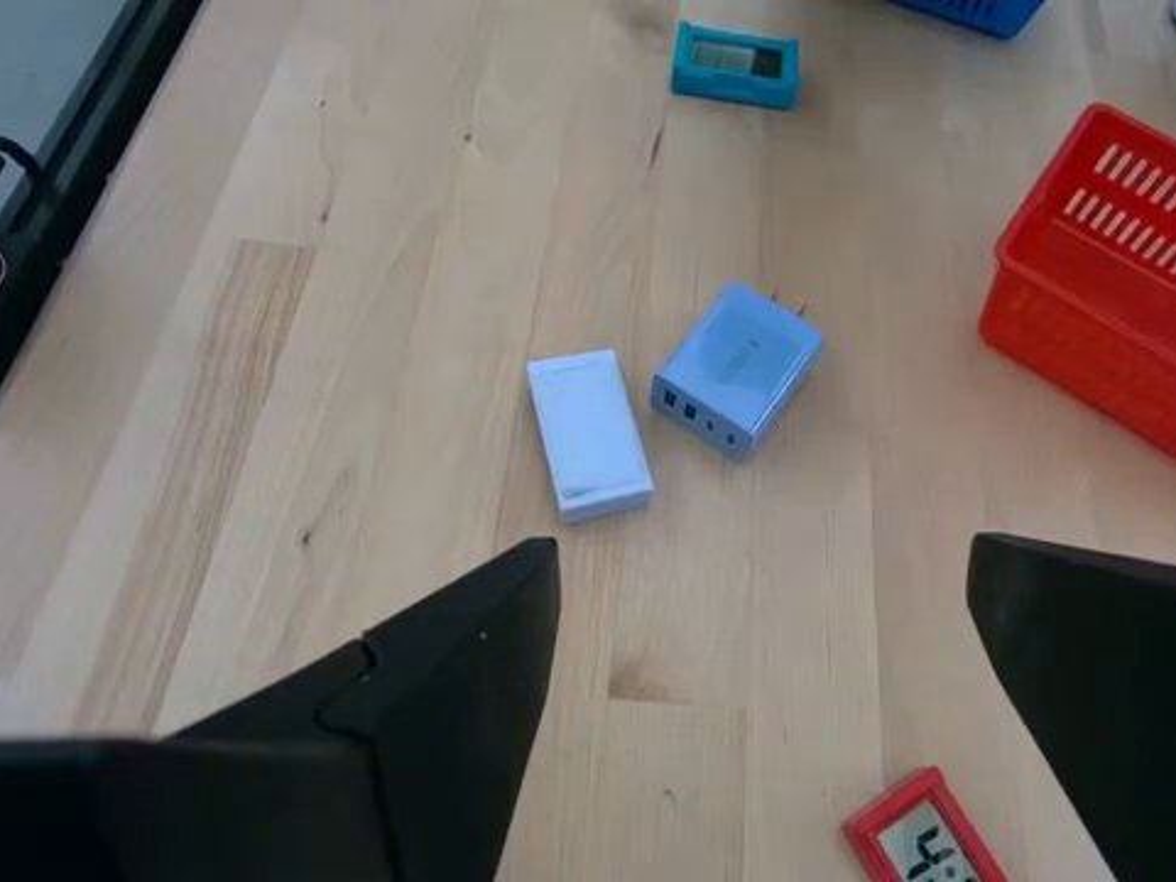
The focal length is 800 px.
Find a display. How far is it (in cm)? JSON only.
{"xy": [934, 841], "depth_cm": 25.2}
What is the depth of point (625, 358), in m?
0.33
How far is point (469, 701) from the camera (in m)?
0.08
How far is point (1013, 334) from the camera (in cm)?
33.5
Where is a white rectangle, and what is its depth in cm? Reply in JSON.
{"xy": [586, 434], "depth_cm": 29.4}
